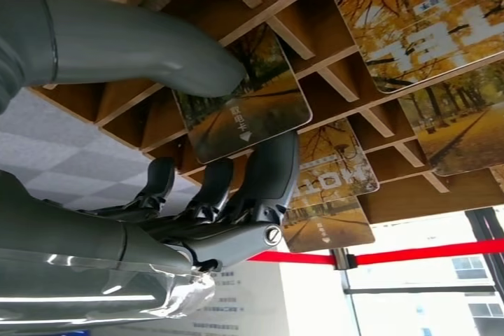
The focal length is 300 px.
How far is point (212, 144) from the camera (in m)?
0.121
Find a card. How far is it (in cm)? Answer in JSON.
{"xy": [233, 120], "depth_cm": 11.5}
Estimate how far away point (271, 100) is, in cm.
10.7
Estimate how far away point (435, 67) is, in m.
0.084
